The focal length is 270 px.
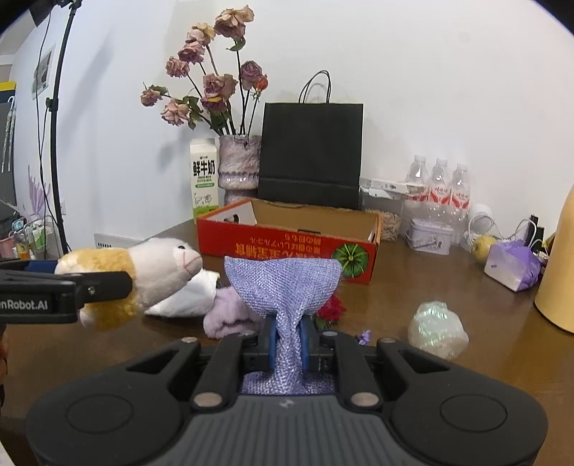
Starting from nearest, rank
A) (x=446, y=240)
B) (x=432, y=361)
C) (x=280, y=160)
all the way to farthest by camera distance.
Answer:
(x=432, y=361) → (x=446, y=240) → (x=280, y=160)

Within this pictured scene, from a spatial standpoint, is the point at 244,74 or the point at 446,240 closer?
the point at 244,74

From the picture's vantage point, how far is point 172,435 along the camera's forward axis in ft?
0.134

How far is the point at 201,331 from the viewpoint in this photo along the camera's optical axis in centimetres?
28.9

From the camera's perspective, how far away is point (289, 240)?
1.391ft

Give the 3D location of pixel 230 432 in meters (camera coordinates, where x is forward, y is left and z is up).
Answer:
(0.044, 0.012, -0.035)

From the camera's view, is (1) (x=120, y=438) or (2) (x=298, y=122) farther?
(2) (x=298, y=122)

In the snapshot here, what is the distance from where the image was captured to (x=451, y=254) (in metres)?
0.555

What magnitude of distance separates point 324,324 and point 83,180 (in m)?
1.382

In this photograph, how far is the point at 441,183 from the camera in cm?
60.3

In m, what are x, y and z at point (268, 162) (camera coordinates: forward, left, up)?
(0.638, 0.050, 0.241)

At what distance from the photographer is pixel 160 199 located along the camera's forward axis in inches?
35.73

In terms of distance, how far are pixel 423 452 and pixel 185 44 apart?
710 millimetres

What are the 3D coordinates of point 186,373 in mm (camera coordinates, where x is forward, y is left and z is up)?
(71, 30, -35)

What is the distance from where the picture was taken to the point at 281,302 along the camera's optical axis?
0.470 ft

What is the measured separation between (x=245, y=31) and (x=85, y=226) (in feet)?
3.995

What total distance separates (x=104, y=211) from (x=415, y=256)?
126.4cm

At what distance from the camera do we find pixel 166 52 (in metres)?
0.682

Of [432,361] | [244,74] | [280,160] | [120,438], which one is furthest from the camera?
[280,160]

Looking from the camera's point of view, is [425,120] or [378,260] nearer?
[378,260]

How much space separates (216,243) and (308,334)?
398 millimetres

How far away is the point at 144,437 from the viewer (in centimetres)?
3.8

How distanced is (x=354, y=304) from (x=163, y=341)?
0.250m
